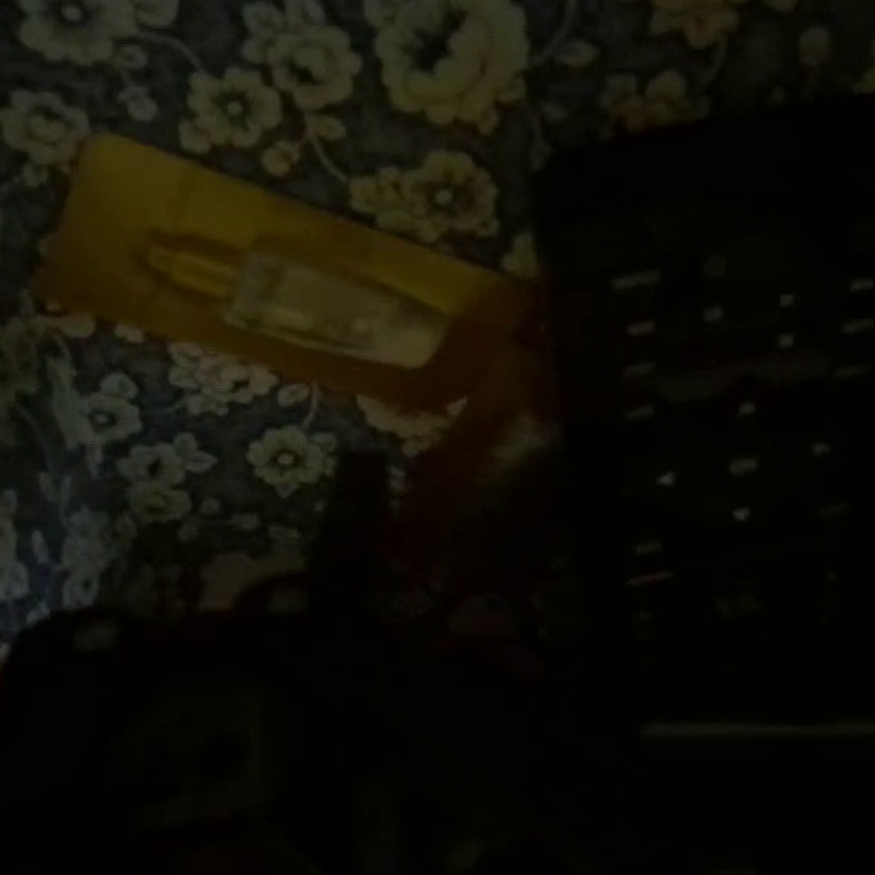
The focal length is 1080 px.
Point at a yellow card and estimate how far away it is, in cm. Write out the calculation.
Position in the image: (121, 236)
Opposite edges: (63, 212), (494, 356)
Size in pixels = √((494 − 63)² + (356 − 212)²) = 454 px
Actual size ≈ 6.9 cm
Distance from the camera = focal length × actual size ÷ size in pixels = 1080 × 6.9 ÷ 454 = 16.4 cm
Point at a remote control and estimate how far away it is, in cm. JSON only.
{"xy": [746, 383], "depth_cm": 15.9}
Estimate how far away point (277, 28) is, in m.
0.138
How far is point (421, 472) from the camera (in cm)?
19.4
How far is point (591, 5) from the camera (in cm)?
14.0
